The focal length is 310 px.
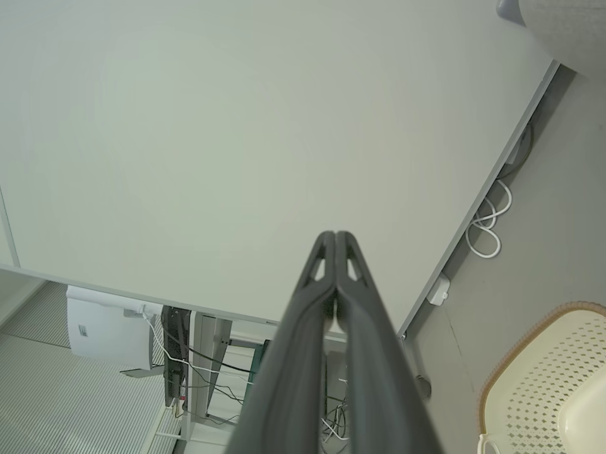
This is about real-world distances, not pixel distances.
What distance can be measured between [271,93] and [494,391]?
688 mm

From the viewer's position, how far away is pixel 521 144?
70.1 cm

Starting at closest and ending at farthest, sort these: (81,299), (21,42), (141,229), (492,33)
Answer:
(492,33) → (21,42) → (141,229) → (81,299)

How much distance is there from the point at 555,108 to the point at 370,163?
441 millimetres

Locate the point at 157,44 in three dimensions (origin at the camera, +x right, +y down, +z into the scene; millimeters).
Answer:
(-281, -355, 615)

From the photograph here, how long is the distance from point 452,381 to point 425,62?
800 millimetres

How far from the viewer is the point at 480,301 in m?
0.742

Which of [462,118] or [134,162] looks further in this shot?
[134,162]

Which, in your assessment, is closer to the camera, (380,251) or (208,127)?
(208,127)

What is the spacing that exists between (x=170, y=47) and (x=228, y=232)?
43.2 cm

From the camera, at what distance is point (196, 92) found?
657 mm

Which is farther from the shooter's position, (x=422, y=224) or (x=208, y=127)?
(x=422, y=224)

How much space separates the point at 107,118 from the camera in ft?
2.298

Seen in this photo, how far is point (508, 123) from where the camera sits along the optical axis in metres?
0.632

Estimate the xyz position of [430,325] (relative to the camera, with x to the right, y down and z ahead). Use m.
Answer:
(0.416, 0.323, 0.960)

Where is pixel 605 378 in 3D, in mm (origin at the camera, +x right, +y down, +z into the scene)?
(454, 230, 397)

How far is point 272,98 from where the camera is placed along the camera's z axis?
0.652m

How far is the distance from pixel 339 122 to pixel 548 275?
0.538 m

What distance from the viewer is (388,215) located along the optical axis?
2.553 feet

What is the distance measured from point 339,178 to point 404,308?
0.494 meters

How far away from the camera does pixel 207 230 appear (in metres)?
0.841

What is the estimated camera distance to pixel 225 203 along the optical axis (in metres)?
0.795

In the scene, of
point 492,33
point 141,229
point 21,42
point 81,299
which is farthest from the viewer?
point 81,299
